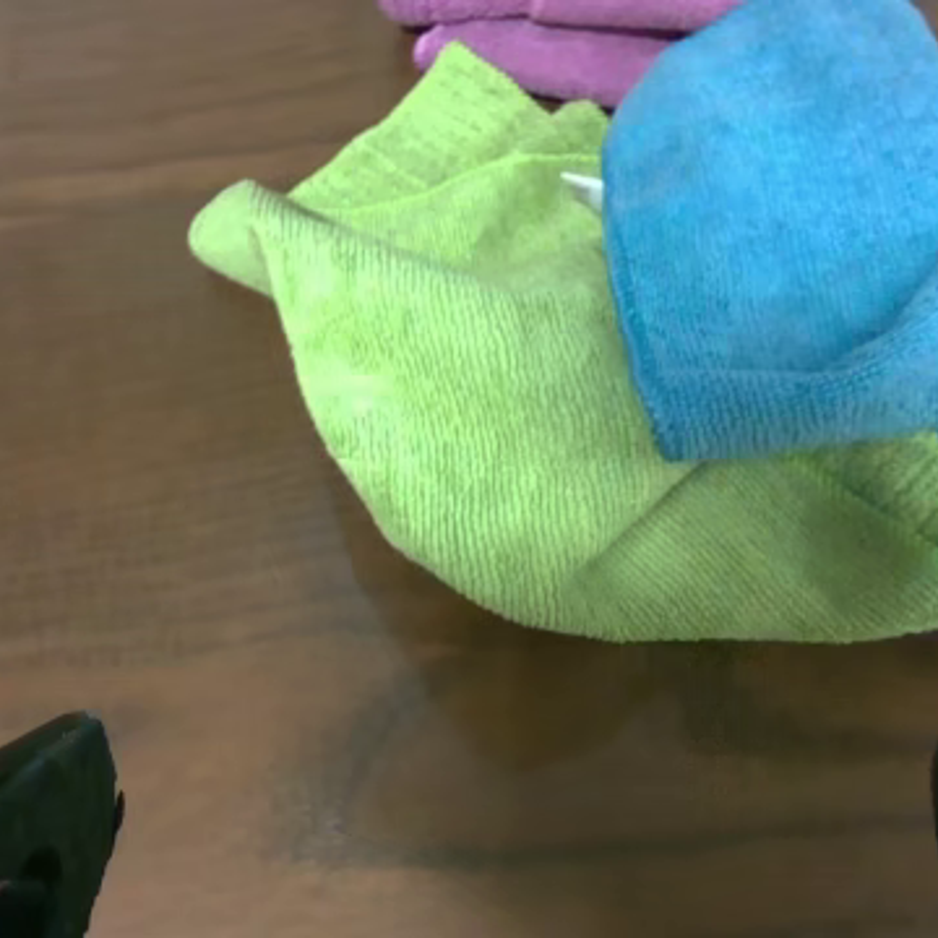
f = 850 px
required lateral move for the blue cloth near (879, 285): right
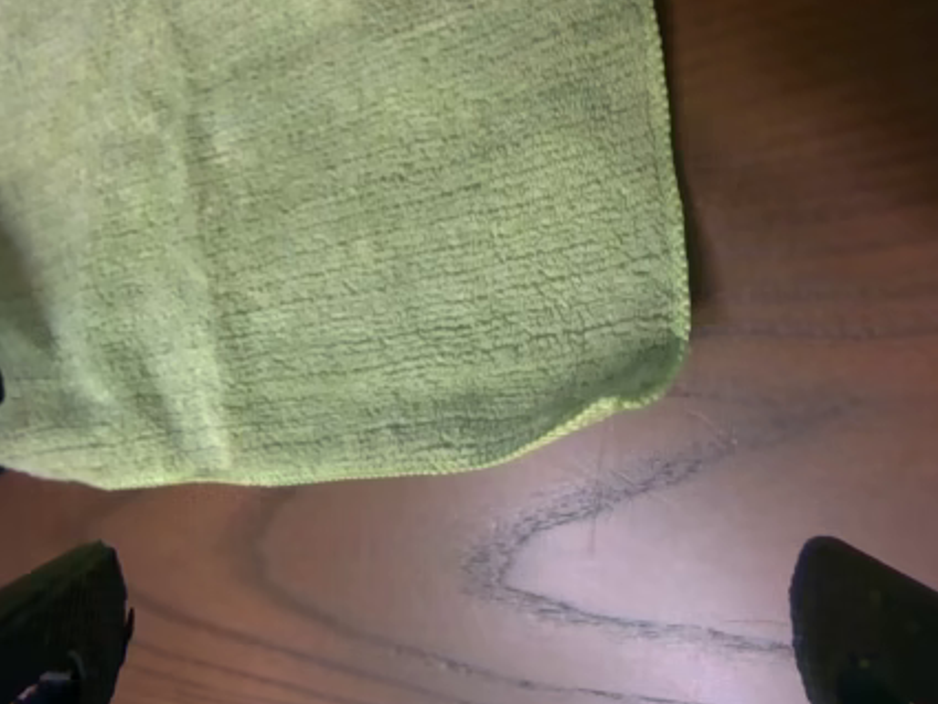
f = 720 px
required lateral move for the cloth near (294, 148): left
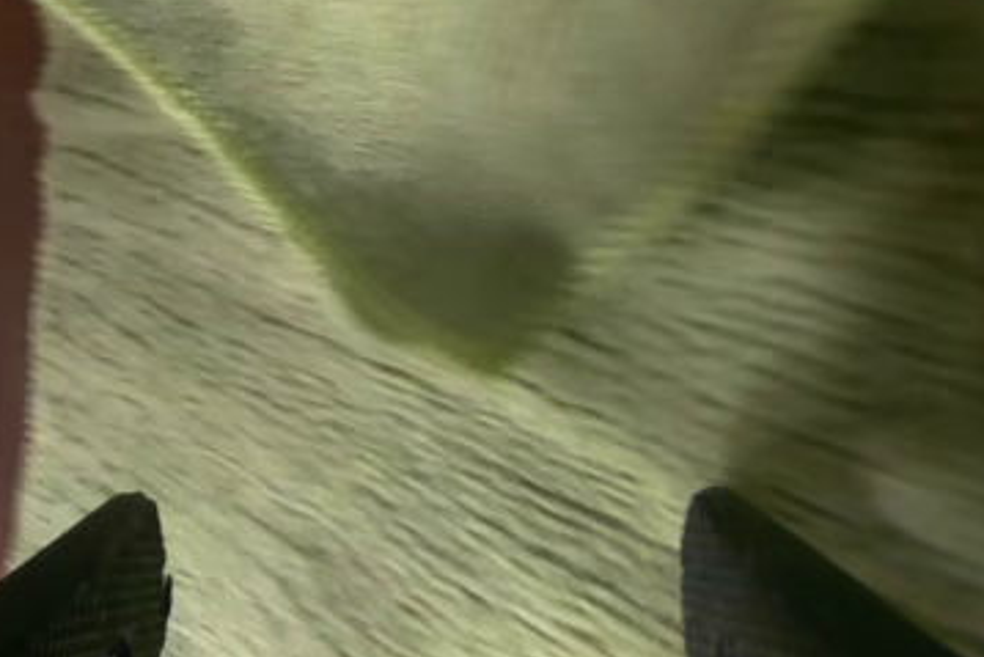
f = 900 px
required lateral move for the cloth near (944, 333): right
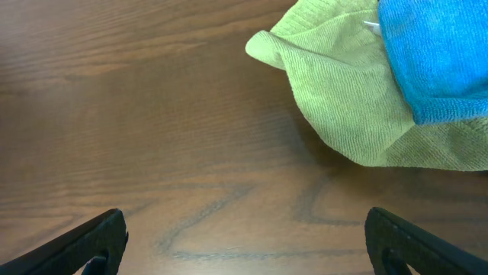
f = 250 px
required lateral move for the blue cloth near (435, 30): right
